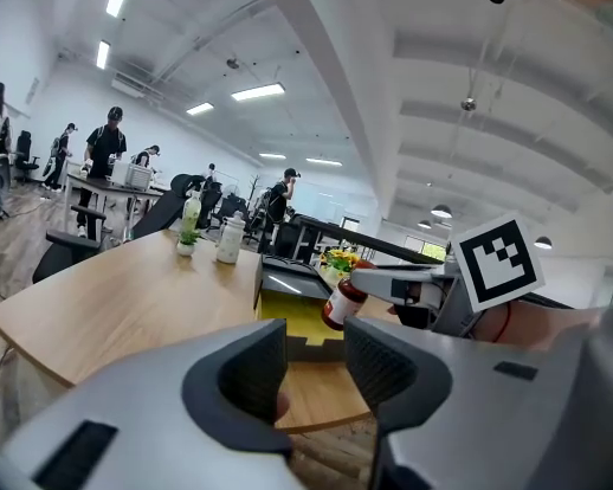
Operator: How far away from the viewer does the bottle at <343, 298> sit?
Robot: 22.4 centimeters
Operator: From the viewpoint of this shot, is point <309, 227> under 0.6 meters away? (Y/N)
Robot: N
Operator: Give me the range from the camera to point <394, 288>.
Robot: 16.6 centimeters
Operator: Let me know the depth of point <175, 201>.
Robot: 83.4 centimeters
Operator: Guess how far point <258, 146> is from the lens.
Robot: 566.8 centimeters
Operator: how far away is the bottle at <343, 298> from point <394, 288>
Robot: 7.5 centimeters
